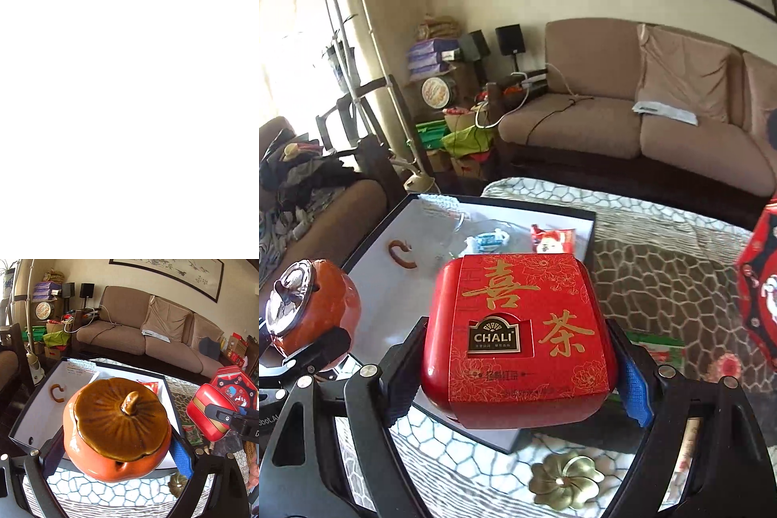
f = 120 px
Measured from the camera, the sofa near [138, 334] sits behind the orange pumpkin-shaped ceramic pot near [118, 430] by 1.012 m.
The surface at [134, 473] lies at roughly 0.065 m from the camera.
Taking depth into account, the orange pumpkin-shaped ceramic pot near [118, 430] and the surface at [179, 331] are 1.562 m apart.
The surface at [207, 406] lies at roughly 0.135 m from the camera.
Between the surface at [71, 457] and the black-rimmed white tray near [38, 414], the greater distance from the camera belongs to the black-rimmed white tray near [38, 414].
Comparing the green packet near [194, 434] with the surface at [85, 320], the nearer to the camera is the green packet near [194, 434].
